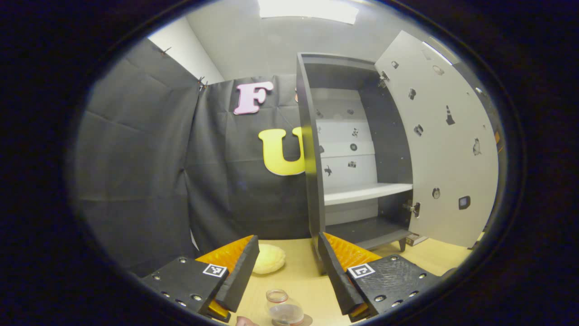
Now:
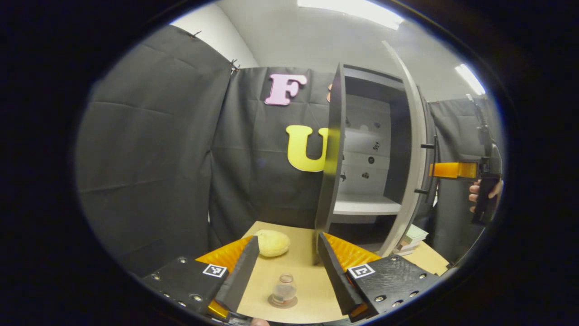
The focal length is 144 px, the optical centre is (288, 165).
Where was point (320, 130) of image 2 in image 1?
[293, 130]
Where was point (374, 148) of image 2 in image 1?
[353, 135]
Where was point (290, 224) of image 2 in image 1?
[282, 237]
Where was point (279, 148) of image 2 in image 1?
[254, 156]
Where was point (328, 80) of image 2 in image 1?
[294, 83]
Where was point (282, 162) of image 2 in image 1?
[259, 170]
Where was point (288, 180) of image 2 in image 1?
[269, 189]
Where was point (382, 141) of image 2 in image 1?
[360, 127]
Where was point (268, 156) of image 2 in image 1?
[244, 166]
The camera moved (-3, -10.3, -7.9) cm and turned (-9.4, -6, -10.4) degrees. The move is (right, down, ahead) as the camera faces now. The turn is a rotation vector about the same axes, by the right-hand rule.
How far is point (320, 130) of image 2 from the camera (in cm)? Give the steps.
Match in image 1: (293, 130)
Lens distortion: too large to triangulate
Depth ≈ 87.7 cm
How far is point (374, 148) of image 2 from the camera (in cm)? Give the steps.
Match in image 1: (353, 135)
Lens distortion: too large to triangulate
Depth ≈ 69.0 cm
